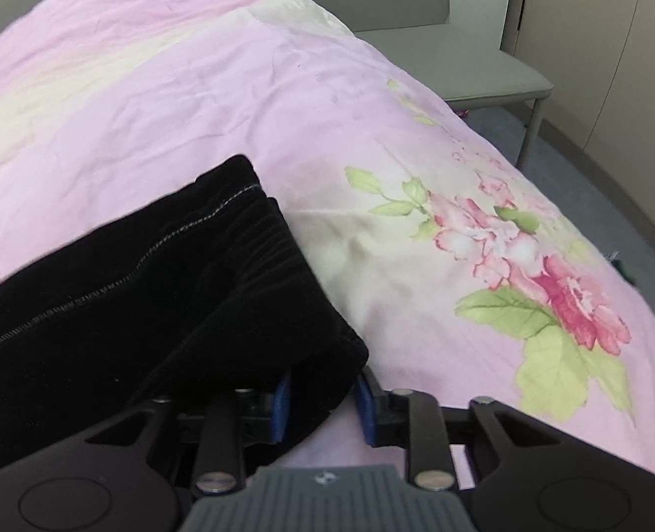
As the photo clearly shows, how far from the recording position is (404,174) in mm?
226

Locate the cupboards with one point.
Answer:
(629, 77)

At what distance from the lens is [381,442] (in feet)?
0.30

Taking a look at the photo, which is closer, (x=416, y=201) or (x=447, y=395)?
(x=447, y=395)

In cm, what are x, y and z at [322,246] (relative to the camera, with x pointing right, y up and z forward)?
(-0.3, 1.1, 20.5)

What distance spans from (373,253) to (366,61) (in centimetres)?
24.5

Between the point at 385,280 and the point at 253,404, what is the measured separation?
11.0cm

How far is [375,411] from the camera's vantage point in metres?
0.10

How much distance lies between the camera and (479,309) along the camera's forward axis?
0.17 metres

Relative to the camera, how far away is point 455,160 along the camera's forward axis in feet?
0.82

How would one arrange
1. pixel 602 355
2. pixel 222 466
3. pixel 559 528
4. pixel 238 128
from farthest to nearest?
pixel 238 128 → pixel 602 355 → pixel 222 466 → pixel 559 528

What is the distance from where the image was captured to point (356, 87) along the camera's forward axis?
28.5 cm

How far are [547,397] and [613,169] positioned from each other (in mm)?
1307

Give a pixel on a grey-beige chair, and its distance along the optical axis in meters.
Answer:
(430, 47), 0.739 meters

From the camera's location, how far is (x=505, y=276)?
184mm

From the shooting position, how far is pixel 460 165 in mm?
250

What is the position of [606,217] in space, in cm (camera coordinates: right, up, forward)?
(95.2, 18.0, 100.4)

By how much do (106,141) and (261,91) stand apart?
139 millimetres

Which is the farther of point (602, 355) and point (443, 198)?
point (443, 198)
